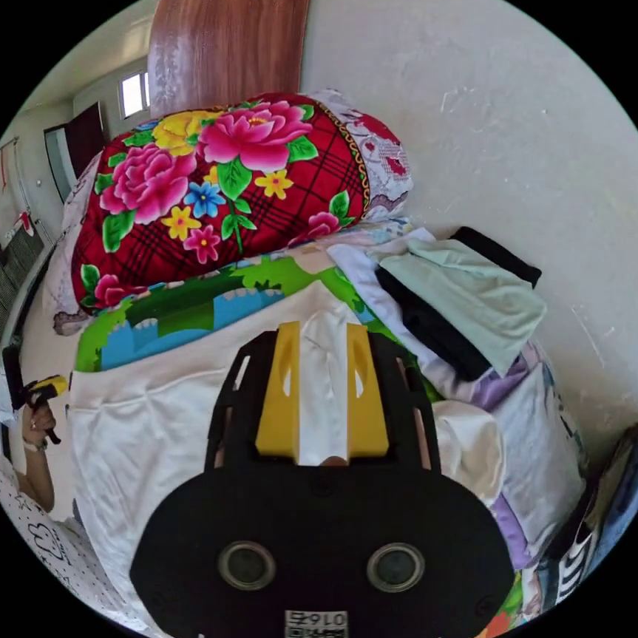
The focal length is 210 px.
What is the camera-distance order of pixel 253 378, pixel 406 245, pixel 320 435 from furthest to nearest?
1. pixel 406 245
2. pixel 320 435
3. pixel 253 378

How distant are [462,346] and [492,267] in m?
0.22

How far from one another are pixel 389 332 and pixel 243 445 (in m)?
0.32

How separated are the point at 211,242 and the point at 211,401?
11.01 inches

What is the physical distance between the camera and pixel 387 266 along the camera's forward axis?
391 millimetres

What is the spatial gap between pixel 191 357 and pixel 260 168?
377 mm

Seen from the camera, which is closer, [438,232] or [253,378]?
[253,378]

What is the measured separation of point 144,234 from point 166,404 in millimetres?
303

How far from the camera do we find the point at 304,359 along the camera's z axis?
29.4 centimetres

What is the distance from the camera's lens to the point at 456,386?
27.2 centimetres

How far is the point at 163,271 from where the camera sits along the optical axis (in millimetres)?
336

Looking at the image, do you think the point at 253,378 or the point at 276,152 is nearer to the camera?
the point at 253,378

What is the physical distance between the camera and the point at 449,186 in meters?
0.41

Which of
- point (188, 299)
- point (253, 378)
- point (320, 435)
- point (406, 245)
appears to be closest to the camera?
point (253, 378)

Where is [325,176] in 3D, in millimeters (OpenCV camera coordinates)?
(13, -305, 389)

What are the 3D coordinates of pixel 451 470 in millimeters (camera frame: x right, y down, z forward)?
(146, 166, 165)

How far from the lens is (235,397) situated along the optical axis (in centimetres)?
7.2

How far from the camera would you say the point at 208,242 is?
345mm

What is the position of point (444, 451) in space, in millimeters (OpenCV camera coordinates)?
(143, 149, 182)

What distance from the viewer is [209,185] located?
332mm

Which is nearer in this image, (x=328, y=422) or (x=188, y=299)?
(x=328, y=422)

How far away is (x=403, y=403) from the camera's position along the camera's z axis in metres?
0.07

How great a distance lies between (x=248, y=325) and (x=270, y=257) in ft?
0.59
